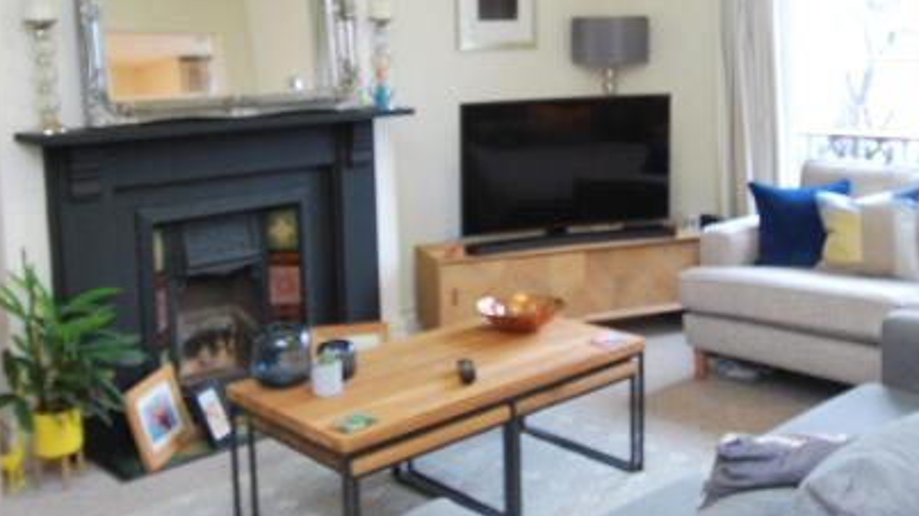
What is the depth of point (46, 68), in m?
3.135
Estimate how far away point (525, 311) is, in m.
3.273
